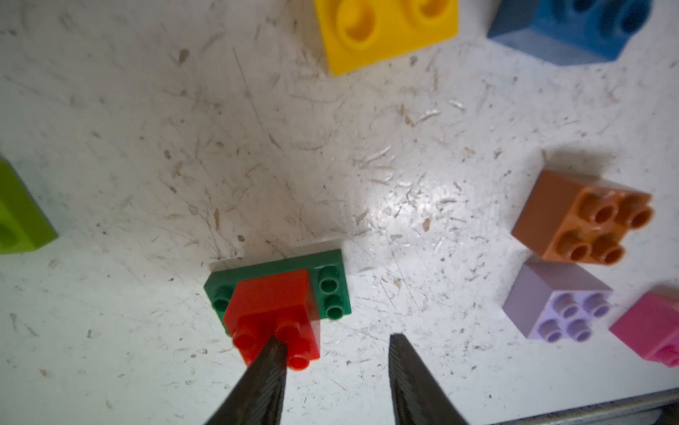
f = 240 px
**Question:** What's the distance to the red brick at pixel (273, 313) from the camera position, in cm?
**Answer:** 8.8 cm

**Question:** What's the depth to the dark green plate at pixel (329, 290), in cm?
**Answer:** 10.7 cm

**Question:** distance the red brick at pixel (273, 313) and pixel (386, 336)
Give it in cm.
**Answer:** 8.2 cm

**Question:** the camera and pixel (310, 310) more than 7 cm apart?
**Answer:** yes

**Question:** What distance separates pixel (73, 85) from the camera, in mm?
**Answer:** 78 mm

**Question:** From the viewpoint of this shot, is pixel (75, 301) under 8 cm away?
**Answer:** no

